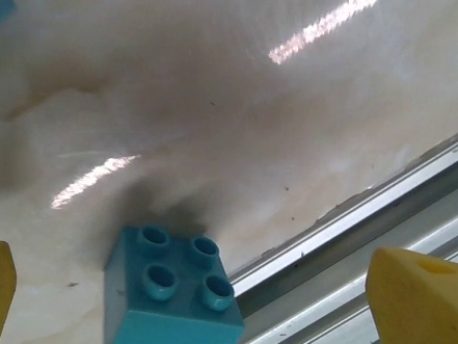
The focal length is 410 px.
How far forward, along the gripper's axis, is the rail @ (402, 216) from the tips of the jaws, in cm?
Around 5 cm forward.

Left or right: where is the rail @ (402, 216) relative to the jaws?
Right, no doubt.

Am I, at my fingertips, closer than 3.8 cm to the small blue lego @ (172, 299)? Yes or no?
yes

